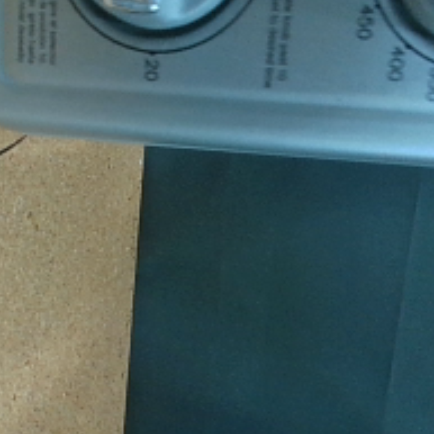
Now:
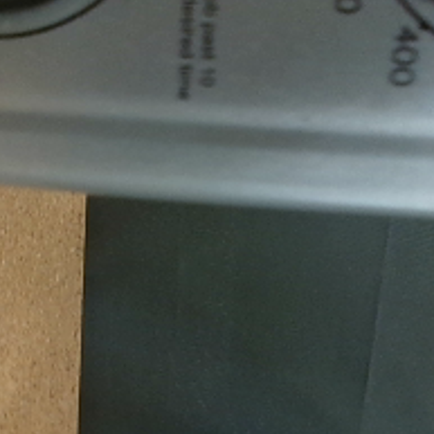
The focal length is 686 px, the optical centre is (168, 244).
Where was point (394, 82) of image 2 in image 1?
[390, 78]
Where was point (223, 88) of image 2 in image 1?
[291, 81]
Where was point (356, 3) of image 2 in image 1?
[369, 33]
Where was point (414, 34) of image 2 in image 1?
[402, 51]
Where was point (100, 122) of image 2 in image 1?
[217, 101]
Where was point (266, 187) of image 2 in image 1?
[314, 140]
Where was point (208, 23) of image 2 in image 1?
[283, 44]
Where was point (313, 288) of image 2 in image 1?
[342, 288]
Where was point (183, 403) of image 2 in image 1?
[221, 391]
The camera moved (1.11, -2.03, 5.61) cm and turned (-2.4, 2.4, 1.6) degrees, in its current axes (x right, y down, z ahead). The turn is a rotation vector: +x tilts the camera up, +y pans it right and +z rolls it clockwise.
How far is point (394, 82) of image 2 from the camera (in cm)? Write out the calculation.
Match in image 1: (390, 78)
Lens distortion: small
With the camera's turn undone = (390, 78) rotated by (2.4, -2.4, -1.6) degrees = (356, 44)
Disparity in x = 356 - 394 = -38 px
Pixels from centre = 356 - 168 = 188 px
Depth = (focal length * move right - pixels from centre * move ahead) / disparity = (686 * 1.11 - 188 * 5.61) / (-38) = (761.46 - 1054.68) / (-38) = -293.22 / (-38) = 7.7 cm
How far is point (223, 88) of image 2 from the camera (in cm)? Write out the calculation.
Match in image 1: (291, 81)
Lens distortion: small
With the camera's turn undone = (291, 81) rotated by (2.4, -2.4, -1.6) degrees = (258, 48)
Disparity in y = 48 - 88 = -40 px
Pixels from centre = 48 - 244 = -196 px
Depth = (focal length * move down - pixels from centre * move ahead) / disparity = (686 * (-2.03) - (-196) * 5.61) / (-40) = (-1392.58 - (-1099.56)) / (-40) = -293.02 / (-40) = 7.3 cm
